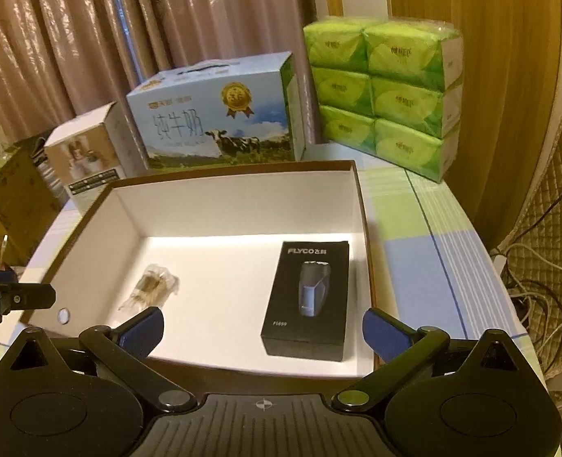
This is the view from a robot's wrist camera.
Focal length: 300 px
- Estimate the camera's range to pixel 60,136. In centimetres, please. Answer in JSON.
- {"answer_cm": 42.0}
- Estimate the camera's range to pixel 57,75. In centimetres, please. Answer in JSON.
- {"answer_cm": 103.2}
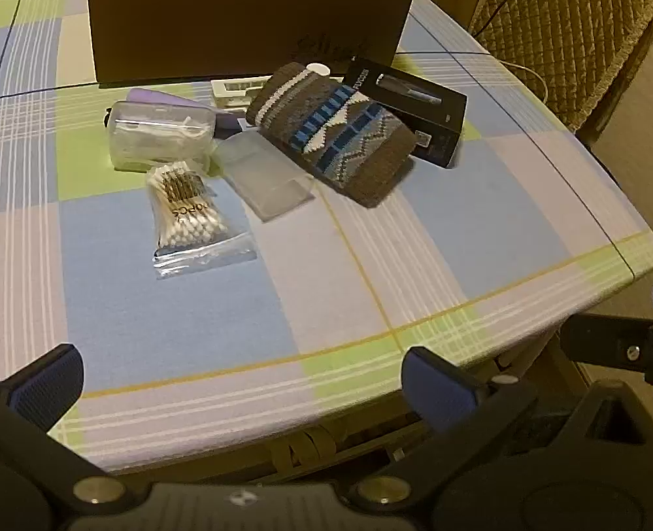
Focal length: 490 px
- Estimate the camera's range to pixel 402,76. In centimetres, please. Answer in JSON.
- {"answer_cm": 48.3}
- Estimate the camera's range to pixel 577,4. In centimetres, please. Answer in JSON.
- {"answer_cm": 85.4}
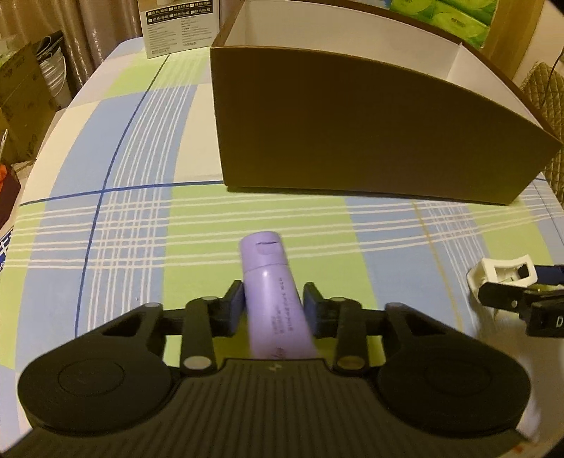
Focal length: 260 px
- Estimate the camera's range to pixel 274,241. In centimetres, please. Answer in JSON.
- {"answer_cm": 15.6}
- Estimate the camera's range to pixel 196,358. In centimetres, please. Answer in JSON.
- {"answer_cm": 6.2}
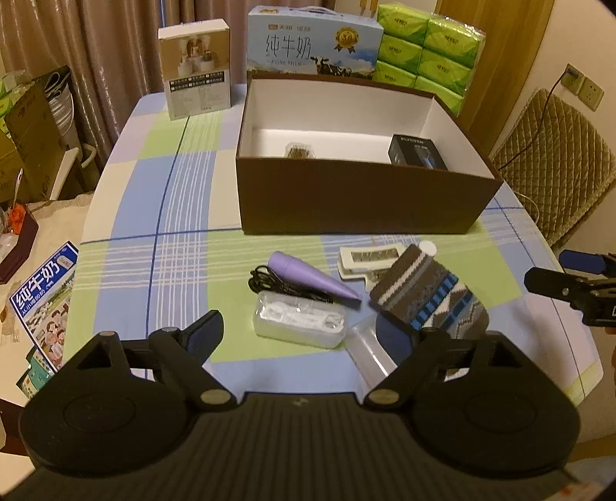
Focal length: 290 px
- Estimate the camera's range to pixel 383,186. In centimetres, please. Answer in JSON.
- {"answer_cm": 31.0}
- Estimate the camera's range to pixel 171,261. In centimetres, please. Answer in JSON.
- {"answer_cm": 32.9}
